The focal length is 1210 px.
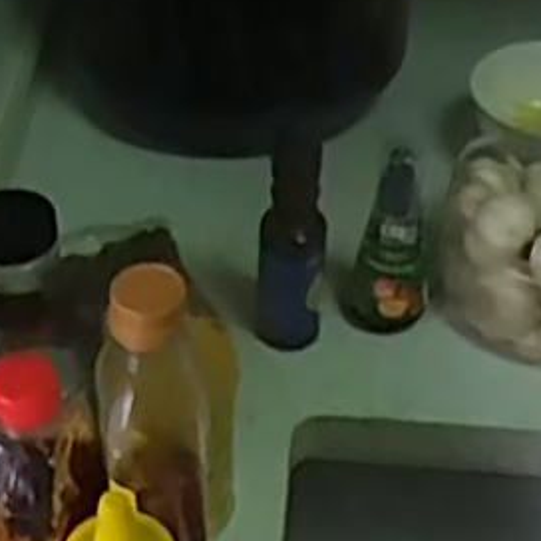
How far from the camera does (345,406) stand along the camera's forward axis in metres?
0.79

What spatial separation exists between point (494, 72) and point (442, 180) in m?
0.09

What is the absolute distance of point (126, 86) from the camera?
3.215 ft

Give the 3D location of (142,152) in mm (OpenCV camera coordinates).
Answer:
(-105, -96, 989)

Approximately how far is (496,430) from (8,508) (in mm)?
355

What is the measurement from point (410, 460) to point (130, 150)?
14.05 inches

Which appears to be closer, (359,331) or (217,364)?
(217,364)

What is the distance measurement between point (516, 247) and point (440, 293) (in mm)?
84

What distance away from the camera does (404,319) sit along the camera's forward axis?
833mm

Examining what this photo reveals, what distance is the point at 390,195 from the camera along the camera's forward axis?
787 mm

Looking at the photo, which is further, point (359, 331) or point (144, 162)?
point (144, 162)

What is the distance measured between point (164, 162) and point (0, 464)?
0.46 meters

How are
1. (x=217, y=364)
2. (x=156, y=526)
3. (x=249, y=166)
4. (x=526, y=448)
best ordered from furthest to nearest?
(x=249, y=166) > (x=526, y=448) > (x=217, y=364) > (x=156, y=526)

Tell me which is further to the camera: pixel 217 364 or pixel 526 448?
pixel 526 448

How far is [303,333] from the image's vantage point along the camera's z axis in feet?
2.74

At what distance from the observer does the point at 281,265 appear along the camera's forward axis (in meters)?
0.78

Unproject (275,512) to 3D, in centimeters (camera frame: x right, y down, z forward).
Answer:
(0.3, 14.6, 73.1)

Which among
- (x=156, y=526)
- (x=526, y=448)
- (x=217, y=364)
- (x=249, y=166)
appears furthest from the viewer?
(x=249, y=166)

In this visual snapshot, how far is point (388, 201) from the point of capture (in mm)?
788

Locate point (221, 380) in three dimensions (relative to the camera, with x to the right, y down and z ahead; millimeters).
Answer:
(-27, 60, 660)

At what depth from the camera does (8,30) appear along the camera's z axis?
0.97 meters

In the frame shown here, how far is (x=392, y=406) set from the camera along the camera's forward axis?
793mm

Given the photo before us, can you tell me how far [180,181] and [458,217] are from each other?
239mm
